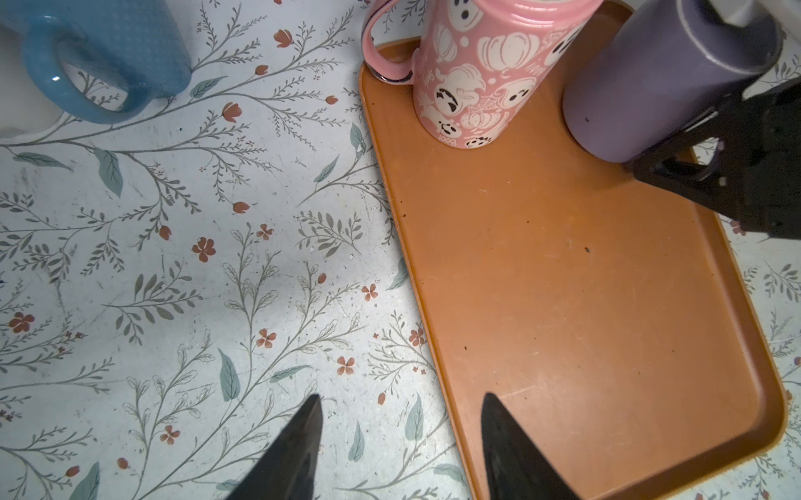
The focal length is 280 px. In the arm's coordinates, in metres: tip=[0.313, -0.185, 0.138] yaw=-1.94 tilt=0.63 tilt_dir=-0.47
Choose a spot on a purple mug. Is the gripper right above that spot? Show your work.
Purple mug: pixel (650, 86)
Where the gripper would land: (386, 347)
Error right in the picture ≈ 0.167 m
Error up in the picture ≈ 0.160 m
Picture right, in the arm's axes = (cos(yaw), sin(yaw)) = (cos(-1.94), sin(-1.94)) = (-0.361, -0.933)
Picture up, in the arm's axes = (-sin(yaw), cos(yaw)) = (0.933, -0.361)
Move = error right × picture right + error up × picture up = 0.167 × (-0.361, -0.933) + 0.160 × (0.933, -0.361) = (0.089, -0.214) m
New position = tip + move = (0.313, -0.185) + (0.089, -0.214) = (0.402, -0.399) m
Distance to move = √(0.089² + (-0.214)²) = 0.232 m
Lined up (within 0.02 m)? 0.232 ≥ 0.02, so no
